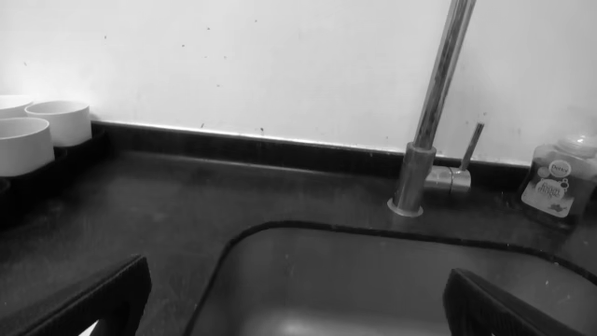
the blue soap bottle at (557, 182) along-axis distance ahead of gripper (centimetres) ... 26.2
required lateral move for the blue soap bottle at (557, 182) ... right
